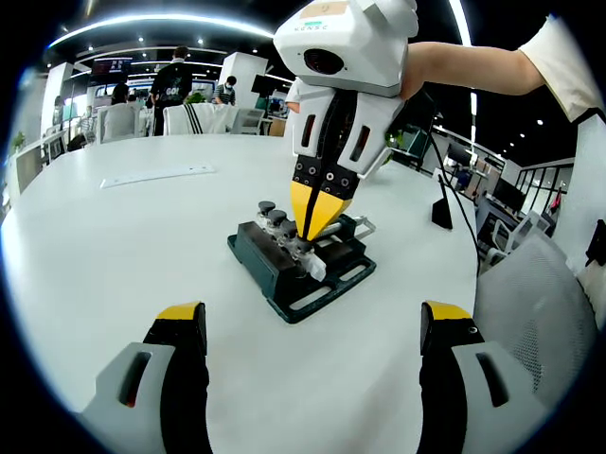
- Tell me how far into the scene the point at x=289, y=233 sits, measured from the camera. In inches, please. Answer in a sentence.
- Seen from the camera, the point at x=289, y=233 lies at a depth of 7.5 inches.
- What is the distance between the camera and the point at x=297, y=253, in inches? Answer in a sentence.
- Along the camera's viewing axis, the point at x=297, y=253 is 7.2 inches out.
- Give the 3D distance separating the point at x=477, y=273 and the point at x=394, y=86. In inches, please. Answer in a sentence.
- distance from the point at x=477, y=273 to the point at x=394, y=86 is roughly 17.3 inches
- Say the depth of the point at x=394, y=86. In inches, please. Answer in a sentence.
- The camera is separated from the point at x=394, y=86 by 3.7 inches.
- Depth comparison between the point at x=189, y=198 and the point at x=215, y=182: which is farther? Answer in a sentence.
- Between the point at x=189, y=198 and the point at x=215, y=182, the one lying at greater depth is the point at x=215, y=182.
- Roughly how far is the point at x=189, y=198 from the point at x=289, y=233 in the actual scene, in inches? Answer in a sentence.
- The point at x=189, y=198 and the point at x=289, y=233 are 9.4 inches apart.
- How far apart, point to point, are the point at x=297, y=253 and the point at x=215, y=182, in inches? Answer in a sentence.
- The segment joining the point at x=297, y=253 and the point at x=215, y=182 has a length of 12.2 inches.
